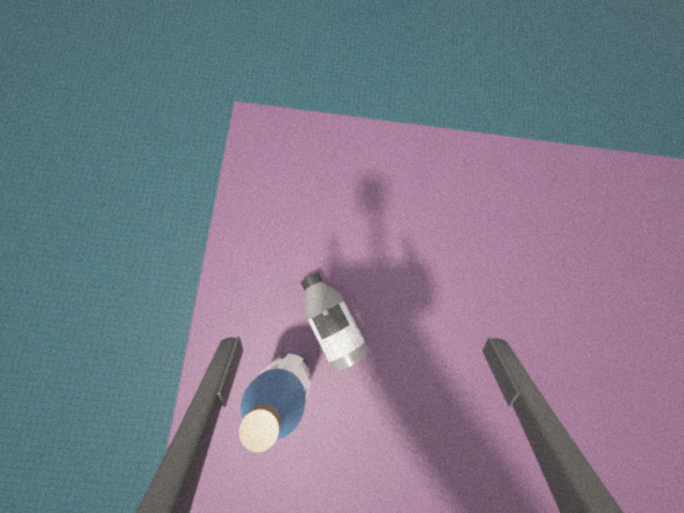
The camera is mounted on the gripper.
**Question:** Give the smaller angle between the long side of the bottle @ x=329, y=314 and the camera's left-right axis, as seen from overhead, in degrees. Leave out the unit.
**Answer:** 62

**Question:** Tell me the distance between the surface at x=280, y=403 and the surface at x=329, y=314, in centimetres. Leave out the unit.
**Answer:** 14

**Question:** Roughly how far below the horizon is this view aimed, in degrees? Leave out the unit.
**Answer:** 79

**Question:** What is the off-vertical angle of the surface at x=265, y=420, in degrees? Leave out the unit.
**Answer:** 90

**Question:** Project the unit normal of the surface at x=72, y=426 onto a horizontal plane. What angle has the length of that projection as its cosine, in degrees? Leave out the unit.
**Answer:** 90

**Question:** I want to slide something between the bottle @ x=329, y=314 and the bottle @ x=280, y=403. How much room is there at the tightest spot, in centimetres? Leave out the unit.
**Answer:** 3

